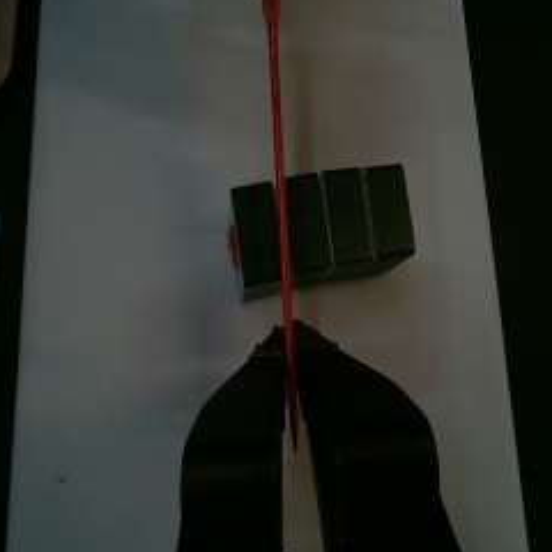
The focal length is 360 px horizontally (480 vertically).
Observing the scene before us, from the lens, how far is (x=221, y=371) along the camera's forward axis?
174 mm

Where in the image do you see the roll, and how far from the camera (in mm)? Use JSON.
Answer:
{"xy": [332, 224], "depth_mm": 153}

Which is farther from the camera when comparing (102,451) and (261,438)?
(102,451)

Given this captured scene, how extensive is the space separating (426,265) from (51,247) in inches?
7.63

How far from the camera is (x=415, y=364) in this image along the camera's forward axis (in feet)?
0.607

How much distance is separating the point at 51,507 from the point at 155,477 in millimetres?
46

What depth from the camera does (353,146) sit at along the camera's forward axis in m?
0.199

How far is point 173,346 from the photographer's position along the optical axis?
17.3 cm

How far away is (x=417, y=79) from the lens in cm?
21.0

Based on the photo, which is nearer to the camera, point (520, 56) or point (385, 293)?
point (385, 293)

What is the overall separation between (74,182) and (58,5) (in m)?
0.076

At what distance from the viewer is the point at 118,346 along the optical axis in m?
0.170

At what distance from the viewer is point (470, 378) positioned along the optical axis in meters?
0.187

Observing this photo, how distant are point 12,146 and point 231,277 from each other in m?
0.120

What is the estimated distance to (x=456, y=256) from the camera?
0.645 feet

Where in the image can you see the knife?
(279, 150)

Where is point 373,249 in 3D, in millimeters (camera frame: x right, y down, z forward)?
(42, -8, 153)

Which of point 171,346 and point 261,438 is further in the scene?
point 171,346

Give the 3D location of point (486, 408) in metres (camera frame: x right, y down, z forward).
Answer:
(0.113, 0.053, 0.186)
